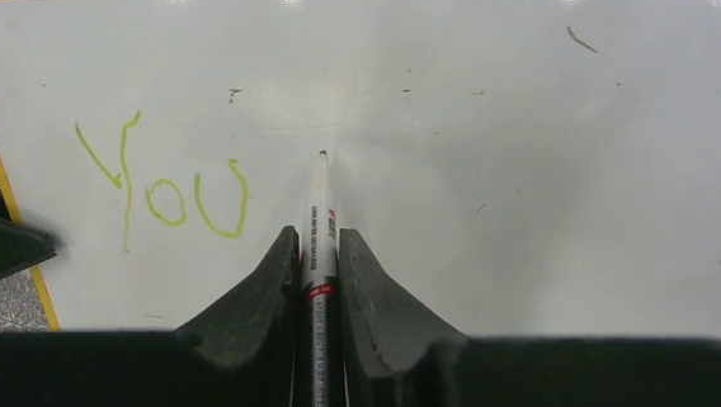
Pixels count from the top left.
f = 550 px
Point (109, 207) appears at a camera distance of 260 millimeters.
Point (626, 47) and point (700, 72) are 27 millimeters apart.
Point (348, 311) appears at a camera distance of 93 millimeters.
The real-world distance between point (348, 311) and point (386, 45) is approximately 137 millimeters.
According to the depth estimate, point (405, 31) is 203 millimeters from the camera.
